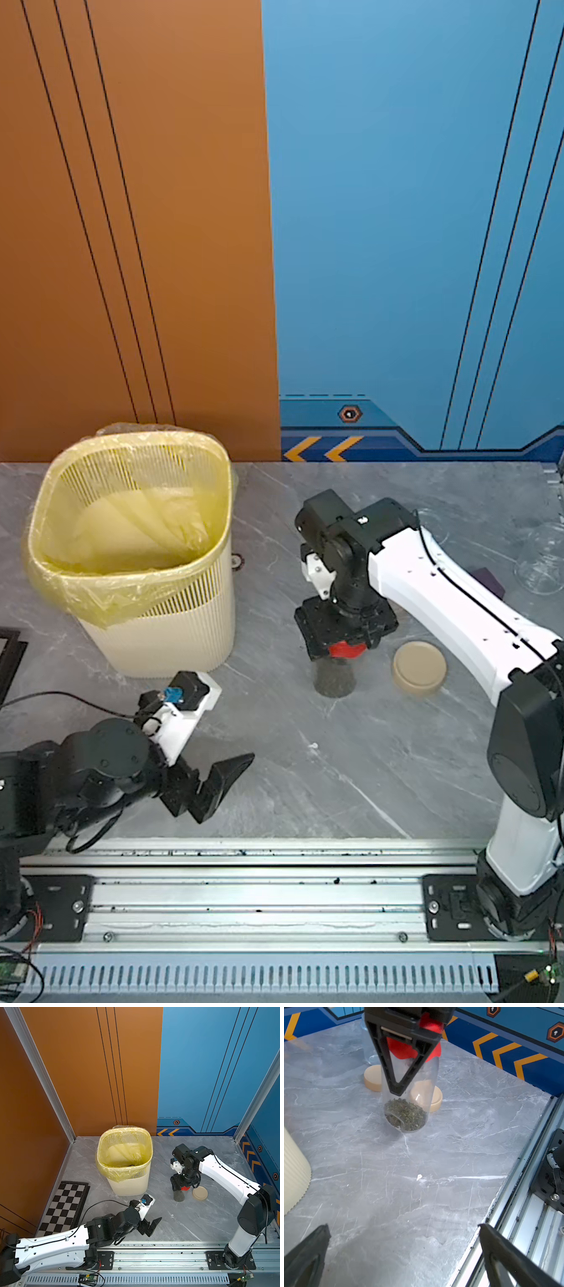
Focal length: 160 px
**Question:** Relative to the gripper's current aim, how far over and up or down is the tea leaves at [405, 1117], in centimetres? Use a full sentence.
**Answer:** To face the tea leaves at [405, 1117] head-on, the hand should translate 0.0 centimetres to the left and 1.4 centimetres up.

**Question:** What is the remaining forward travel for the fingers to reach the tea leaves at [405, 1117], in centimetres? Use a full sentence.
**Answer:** Ignoring sideways offset, the tea leaves at [405, 1117] are ahead of the fingertips along the gripper's pointing direction by 17.1 centimetres.

